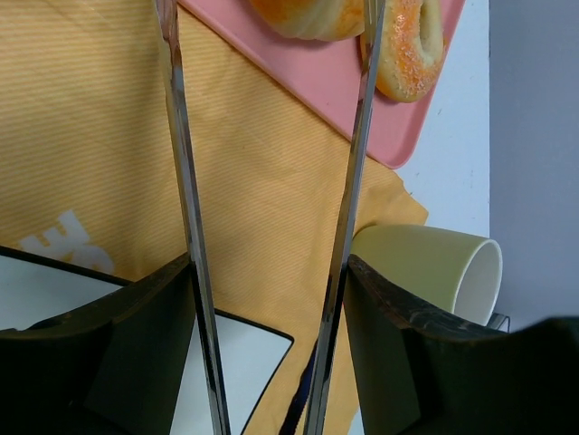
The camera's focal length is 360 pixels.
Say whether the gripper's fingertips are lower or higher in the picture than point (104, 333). higher
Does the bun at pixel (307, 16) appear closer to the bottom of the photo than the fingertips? no
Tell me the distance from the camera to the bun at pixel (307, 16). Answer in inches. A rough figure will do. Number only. 7
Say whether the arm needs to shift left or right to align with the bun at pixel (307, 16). right
